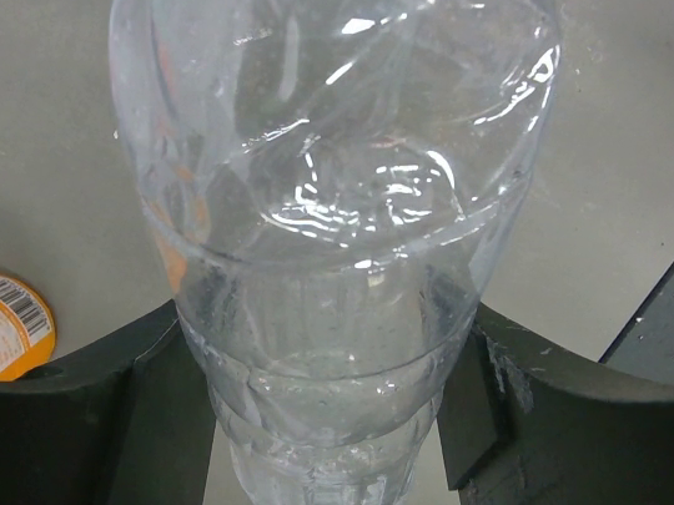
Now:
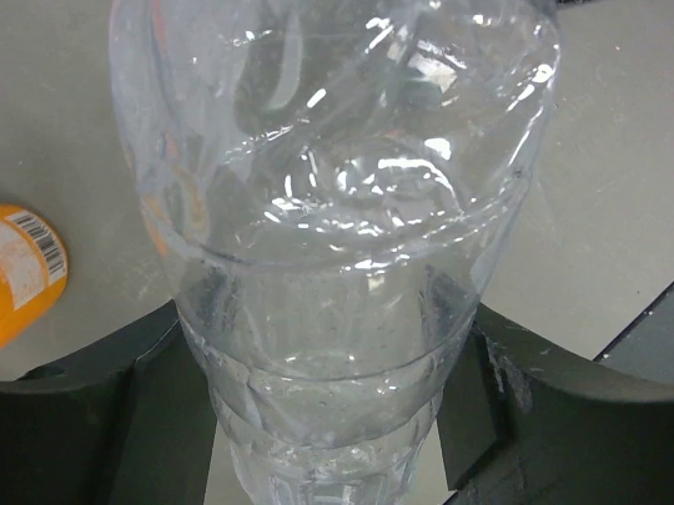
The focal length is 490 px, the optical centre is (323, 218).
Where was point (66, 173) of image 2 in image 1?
[33, 232]
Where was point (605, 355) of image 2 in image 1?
[638, 321]
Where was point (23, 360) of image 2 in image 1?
hidden
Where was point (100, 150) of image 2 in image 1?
[60, 203]
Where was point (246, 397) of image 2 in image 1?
moved
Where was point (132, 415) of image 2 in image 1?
on the gripper
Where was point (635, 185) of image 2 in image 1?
[633, 129]
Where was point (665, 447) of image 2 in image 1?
on the gripper
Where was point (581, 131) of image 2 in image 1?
[557, 83]
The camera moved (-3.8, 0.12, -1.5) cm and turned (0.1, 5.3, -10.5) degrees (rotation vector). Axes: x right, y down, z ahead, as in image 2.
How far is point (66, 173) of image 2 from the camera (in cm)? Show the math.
In image 1: (33, 232)
Lens distortion: small
With the camera's turn undone = (33, 232) rotated by (-0.1, -5.3, 10.5) degrees = (-29, 173)
Shift in x = -29 − 66 = -95 px
Pixels from centre = -29 − 323 = -352 px
Depth = (focal length × move right − pixels from centre × move ahead) ÷ shift = (490 × (-3.8) − (-352) × (-1.5)) ÷ (-95) = (-1862 − 528) ÷ (-95) = -2390 ÷ (-95) = 25.2 cm
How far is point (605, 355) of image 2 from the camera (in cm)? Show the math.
In image 1: (638, 321)
Lens distortion: small
With the camera's turn undone = (638, 321) rotated by (-0.1, -5.3, 10.5) degrees = (555, 366)
Shift in x = 555 − 605 = -50 px
Pixels from centre = 555 − 323 = 232 px
Depth = (focal length × move right − pixels from centre × move ahead) ÷ shift = (490 × (-3.8) − 232 × (-1.5)) ÷ (-50) = (-1862 − (-348)) ÷ (-50) = -1514 ÷ (-50) = 30.3 cm
